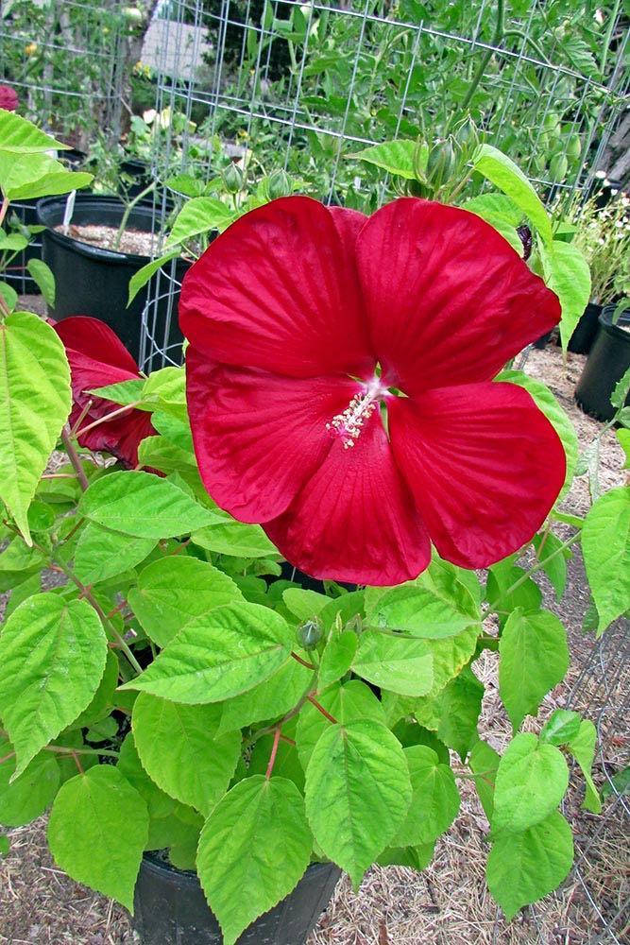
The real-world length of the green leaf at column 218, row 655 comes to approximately 10.3 centimeters.
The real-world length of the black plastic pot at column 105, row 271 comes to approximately 39.4 centimeters.
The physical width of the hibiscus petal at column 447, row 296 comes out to 10.3 centimeters.
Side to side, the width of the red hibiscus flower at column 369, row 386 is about 21.3 centimeters.
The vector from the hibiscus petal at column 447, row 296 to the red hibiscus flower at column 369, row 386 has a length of 10.0 centimeters.
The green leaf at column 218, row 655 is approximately 5.1 centimeters in width.
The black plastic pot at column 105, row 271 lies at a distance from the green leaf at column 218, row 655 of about 171.8 centimeters.
